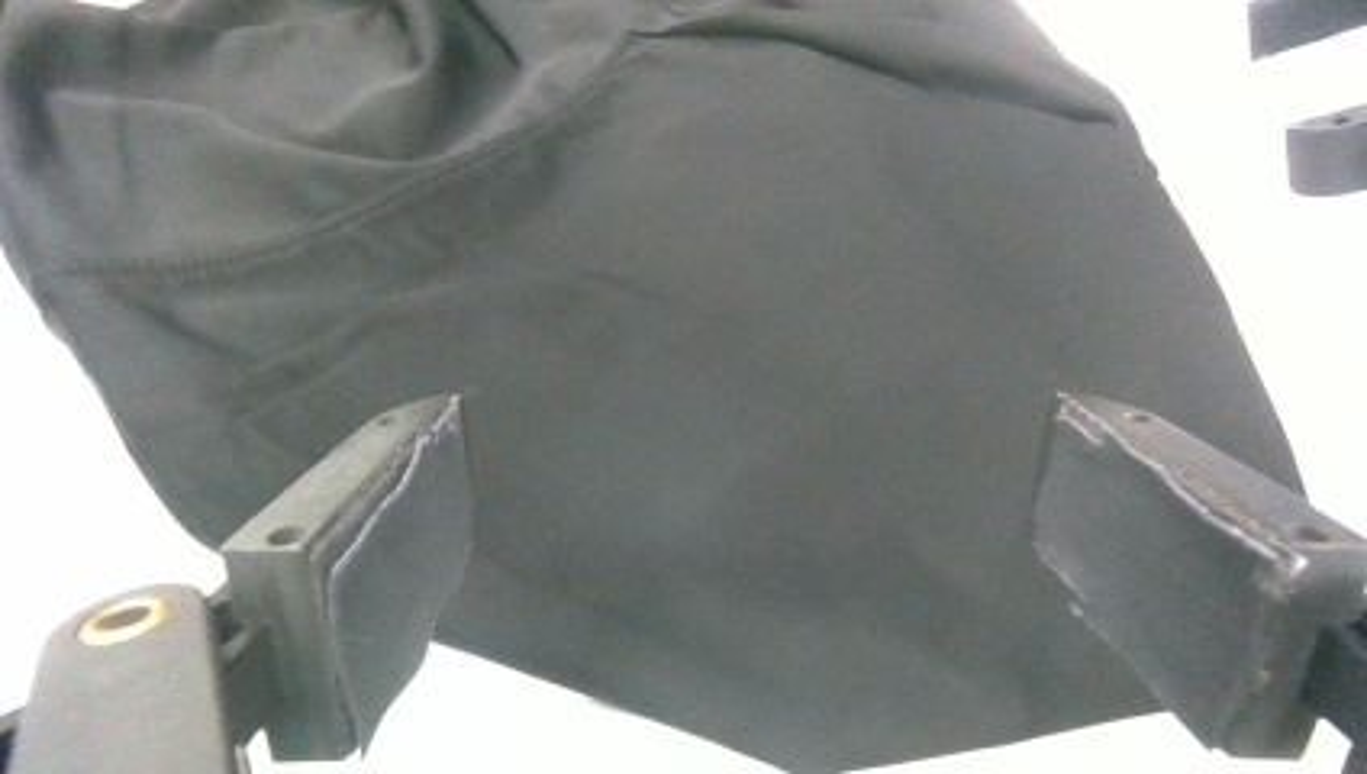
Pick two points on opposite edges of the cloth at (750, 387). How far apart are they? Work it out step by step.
True size ~ 28.1 cm
Edges: (98, 387), (1262, 387)
Size in pixels = 1262 - 98 = 1164 px
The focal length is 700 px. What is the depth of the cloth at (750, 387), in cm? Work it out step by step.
Depth = focal length * true size / size in pixels = 700 * 28.1 / 1164 = 16.9 cm
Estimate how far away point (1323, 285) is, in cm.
20.8
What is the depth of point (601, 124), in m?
0.215
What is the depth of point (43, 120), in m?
0.194
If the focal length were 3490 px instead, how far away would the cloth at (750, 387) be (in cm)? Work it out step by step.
Depth = focal length * true size / size in pixels = 3490 * 28.1 / 1164 = 84.3 cm
